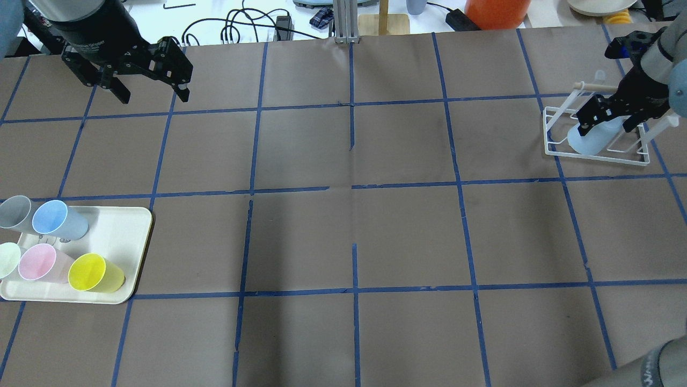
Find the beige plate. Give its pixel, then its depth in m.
(587, 7), 1.139 m
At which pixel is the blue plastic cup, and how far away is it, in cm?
(56, 219), 85.2 cm
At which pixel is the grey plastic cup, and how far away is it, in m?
(16, 212), 0.852 m
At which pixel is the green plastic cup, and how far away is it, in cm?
(10, 252), 80.3 cm
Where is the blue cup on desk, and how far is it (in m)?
(414, 7), 1.178 m
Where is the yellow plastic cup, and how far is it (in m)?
(89, 271), 0.792 m
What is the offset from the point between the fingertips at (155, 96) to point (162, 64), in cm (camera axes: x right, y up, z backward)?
3.8, 2.7, 5.9
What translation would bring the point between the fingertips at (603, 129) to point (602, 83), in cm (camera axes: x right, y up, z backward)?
0.5, 9.5, -0.9
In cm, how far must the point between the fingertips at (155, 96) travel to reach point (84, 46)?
14.2
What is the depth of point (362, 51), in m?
1.05
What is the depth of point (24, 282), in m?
0.82
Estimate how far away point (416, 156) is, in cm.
90.7
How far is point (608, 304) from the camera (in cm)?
74.8
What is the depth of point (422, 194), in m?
0.86
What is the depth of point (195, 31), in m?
1.23
